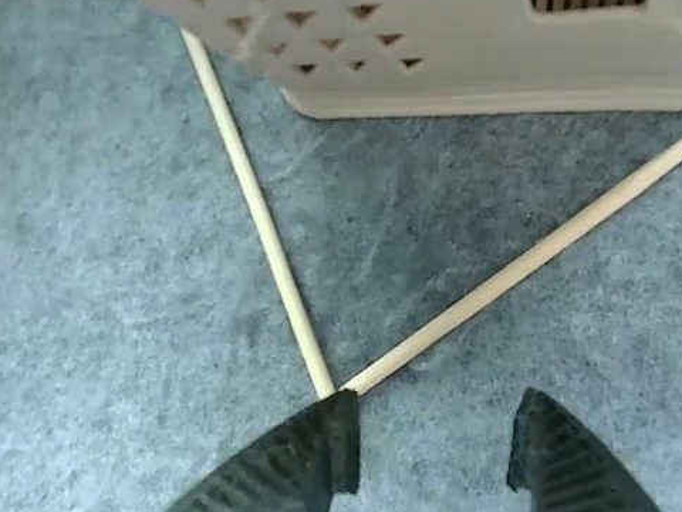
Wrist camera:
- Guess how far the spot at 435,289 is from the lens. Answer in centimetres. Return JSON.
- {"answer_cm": 19.4}
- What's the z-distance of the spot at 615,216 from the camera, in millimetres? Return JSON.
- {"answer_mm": 174}
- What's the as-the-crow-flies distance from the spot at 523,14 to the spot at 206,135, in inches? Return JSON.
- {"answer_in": 5.3}
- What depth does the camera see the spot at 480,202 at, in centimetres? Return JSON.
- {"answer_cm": 19.1}
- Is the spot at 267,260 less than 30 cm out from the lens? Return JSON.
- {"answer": true}
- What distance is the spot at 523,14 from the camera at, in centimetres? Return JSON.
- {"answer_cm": 13.4}
